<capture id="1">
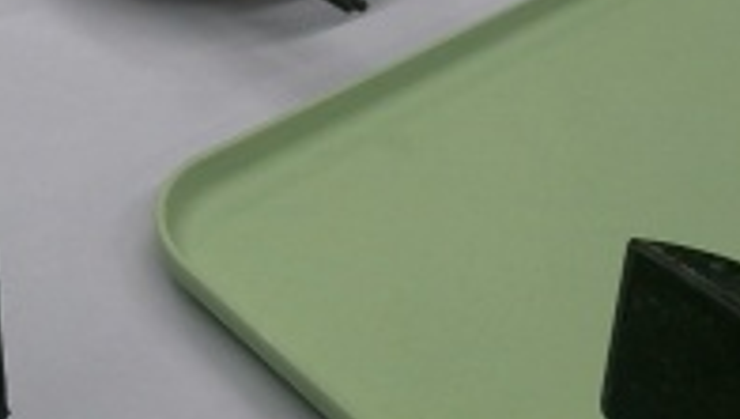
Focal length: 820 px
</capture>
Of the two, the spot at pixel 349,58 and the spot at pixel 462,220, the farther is the spot at pixel 349,58.
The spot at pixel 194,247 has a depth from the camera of 23.4 cm.
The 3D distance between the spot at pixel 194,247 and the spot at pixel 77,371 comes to 5.2 cm.
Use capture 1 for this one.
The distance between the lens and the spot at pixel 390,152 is 28.6 cm.
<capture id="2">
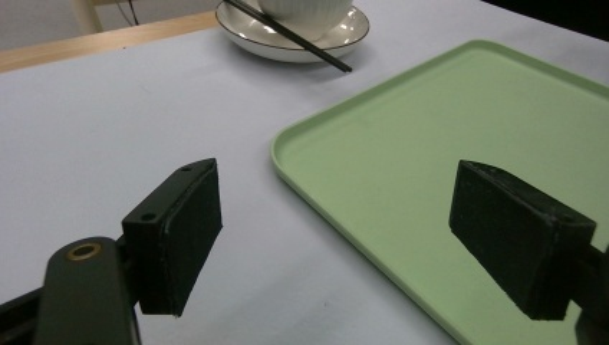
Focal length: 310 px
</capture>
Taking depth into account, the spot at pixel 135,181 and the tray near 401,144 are 20.9 cm apart.
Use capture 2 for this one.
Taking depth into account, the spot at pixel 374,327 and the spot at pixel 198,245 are 12.3 cm apart.
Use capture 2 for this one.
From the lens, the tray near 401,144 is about 26.6 cm away.
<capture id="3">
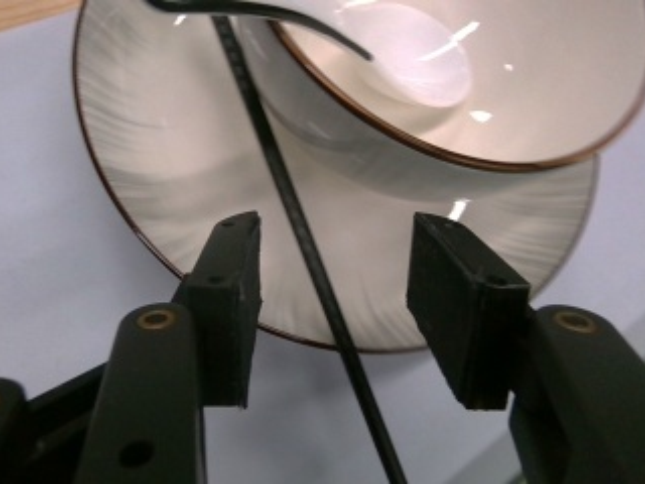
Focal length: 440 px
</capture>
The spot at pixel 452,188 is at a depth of 9.9 cm.
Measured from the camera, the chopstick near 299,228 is 15.1 cm away.
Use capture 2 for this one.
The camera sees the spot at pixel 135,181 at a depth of 21.8 cm.
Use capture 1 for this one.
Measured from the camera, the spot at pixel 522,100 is 32.8 cm away.
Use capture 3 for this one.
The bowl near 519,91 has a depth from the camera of 15.6 cm.
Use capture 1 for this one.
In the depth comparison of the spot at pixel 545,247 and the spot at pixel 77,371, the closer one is the spot at pixel 77,371.
